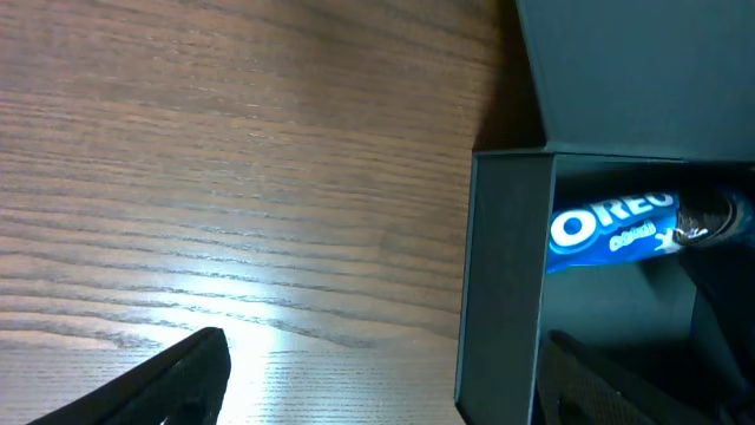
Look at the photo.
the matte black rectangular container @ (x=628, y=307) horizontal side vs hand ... right
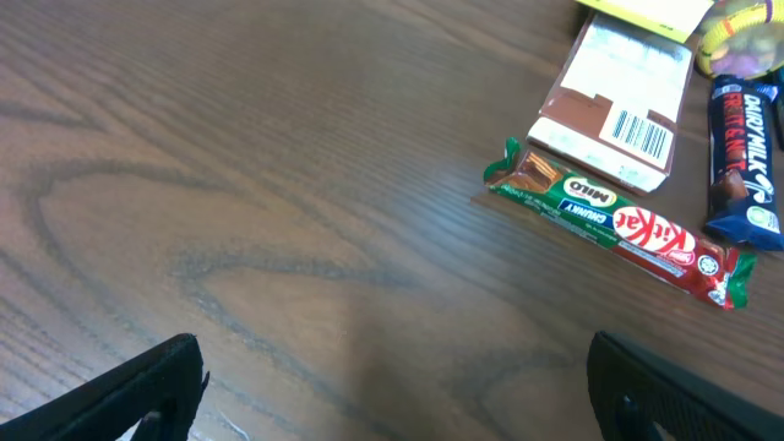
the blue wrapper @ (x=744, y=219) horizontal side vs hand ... right
